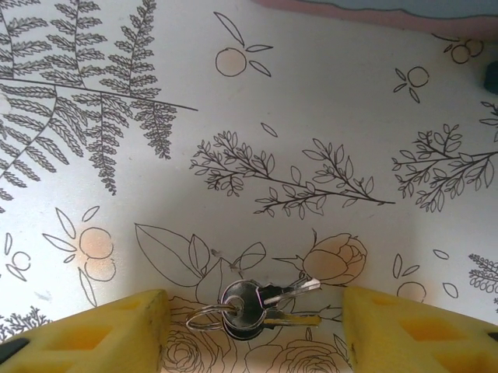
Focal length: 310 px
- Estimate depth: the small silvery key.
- 91 millimeters
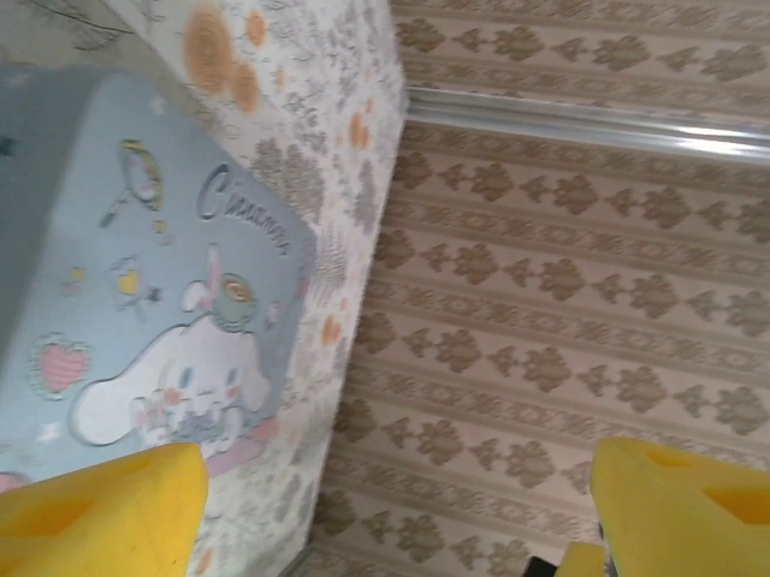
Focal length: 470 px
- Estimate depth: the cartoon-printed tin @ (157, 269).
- 144 millimeters
